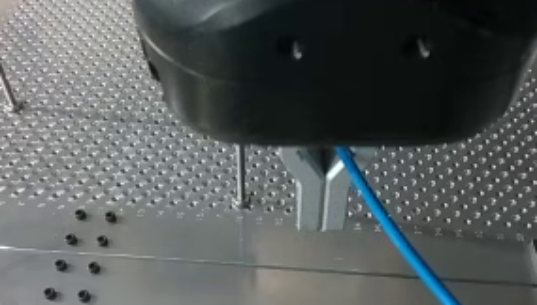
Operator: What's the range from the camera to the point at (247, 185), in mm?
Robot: 607 millimetres
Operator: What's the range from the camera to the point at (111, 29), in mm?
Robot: 807 millimetres
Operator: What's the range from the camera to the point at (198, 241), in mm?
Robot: 553 millimetres
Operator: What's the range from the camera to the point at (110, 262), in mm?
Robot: 535 millimetres
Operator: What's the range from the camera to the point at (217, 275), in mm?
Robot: 527 millimetres
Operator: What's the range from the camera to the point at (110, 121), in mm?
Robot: 674 millimetres
